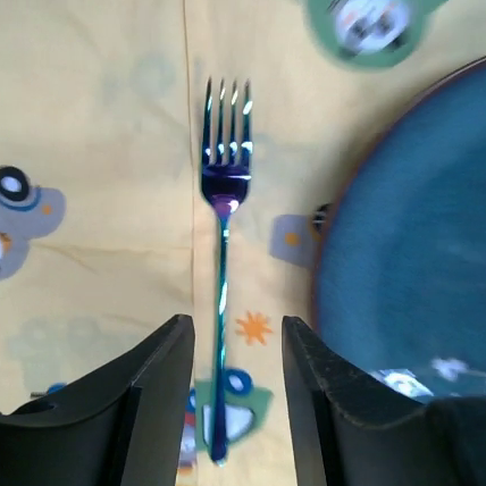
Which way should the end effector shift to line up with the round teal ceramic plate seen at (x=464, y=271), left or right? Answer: The lateral correction needed for the round teal ceramic plate is to the right.
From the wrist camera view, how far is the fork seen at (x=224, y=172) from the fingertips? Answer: Distance from the fingertips to the fork: 8.8 cm.
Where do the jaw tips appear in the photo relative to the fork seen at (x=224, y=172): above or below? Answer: In the photo, the jaw tips are below the fork seen at (x=224, y=172).
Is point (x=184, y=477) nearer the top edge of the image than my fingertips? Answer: No.
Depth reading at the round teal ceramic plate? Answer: The z-distance from the camera to the round teal ceramic plate is 22.5 cm.
